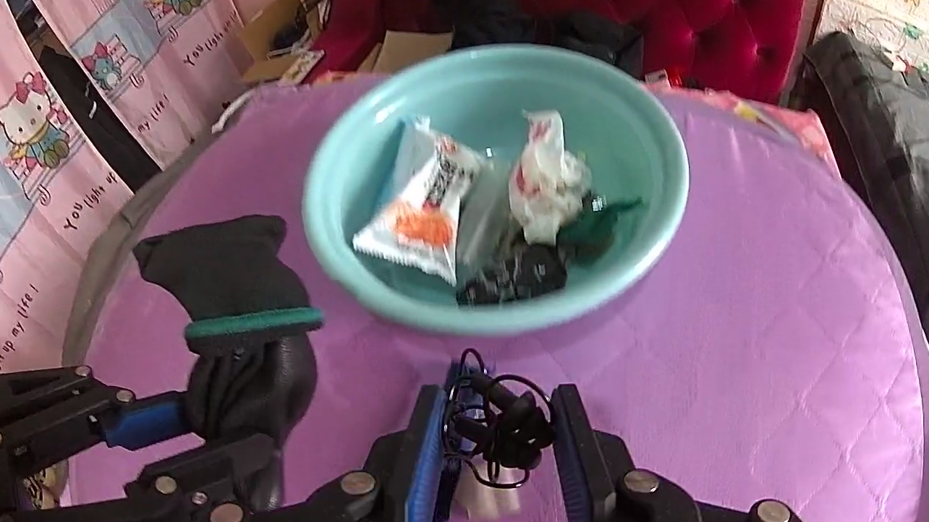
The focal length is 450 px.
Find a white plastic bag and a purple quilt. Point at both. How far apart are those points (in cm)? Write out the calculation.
White plastic bag: at (549, 181), depth ≈ 29.9 cm
Purple quilt: at (770, 361), depth ≈ 28.3 cm
Offset across the image ≈ 21.0 cm
Depth offset = 29.9 − 28.3 = 1.6 cm
Total distance = √(offset across the image² + depth offset²) = √(21.0² + 1.6²) = 21.1 cm
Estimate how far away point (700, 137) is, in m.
0.41
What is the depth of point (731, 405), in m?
0.27
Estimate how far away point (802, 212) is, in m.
0.34
